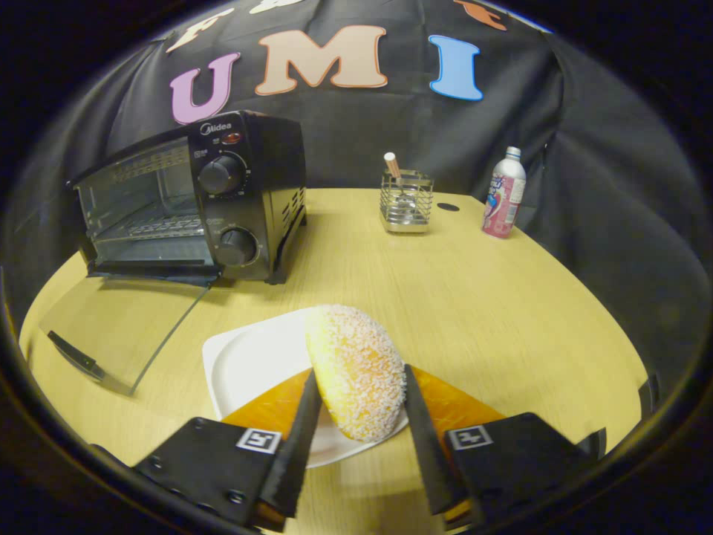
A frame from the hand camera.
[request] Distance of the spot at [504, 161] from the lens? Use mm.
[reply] Approximately 333 mm.
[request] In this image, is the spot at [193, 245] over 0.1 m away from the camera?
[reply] yes
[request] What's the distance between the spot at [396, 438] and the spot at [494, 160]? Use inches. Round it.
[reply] About 31 in, straight-line.
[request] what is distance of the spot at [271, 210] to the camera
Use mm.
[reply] Estimated at 227 mm.
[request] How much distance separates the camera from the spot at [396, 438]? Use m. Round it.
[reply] 0.12 m.
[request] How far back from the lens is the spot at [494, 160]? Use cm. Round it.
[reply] 59 cm.
